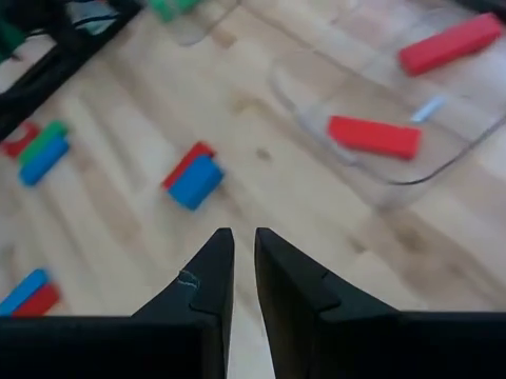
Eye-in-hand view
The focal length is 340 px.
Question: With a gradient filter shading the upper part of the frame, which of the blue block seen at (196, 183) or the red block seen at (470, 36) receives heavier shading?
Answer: the red block

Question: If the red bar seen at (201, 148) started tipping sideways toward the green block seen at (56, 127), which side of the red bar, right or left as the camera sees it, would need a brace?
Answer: left

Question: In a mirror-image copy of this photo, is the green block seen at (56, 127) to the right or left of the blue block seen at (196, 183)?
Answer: right

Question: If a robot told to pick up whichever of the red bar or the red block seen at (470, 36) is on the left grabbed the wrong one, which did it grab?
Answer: the red block

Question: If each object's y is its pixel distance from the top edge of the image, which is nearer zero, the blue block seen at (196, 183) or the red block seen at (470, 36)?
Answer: the red block

